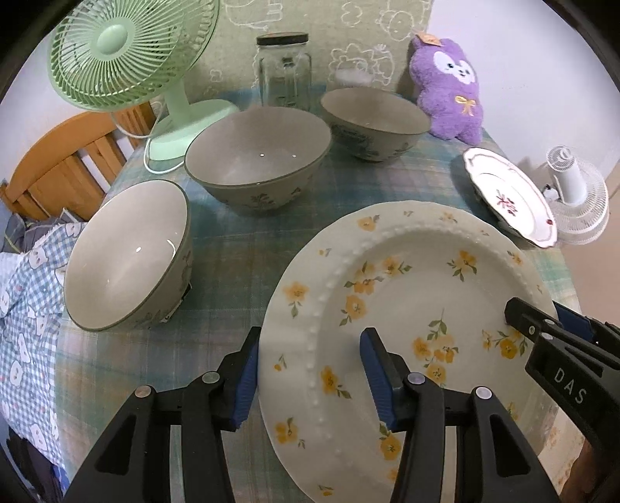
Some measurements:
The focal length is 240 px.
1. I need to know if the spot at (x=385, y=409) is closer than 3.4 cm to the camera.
No
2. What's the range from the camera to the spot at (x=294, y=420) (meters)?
Approx. 0.085 m
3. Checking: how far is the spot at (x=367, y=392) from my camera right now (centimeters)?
Approx. 11.1 cm
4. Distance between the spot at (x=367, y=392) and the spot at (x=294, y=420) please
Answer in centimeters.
Approx. 4.5 cm
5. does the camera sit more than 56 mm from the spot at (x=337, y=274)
Yes
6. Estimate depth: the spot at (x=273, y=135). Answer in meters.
Approx. 0.211 m
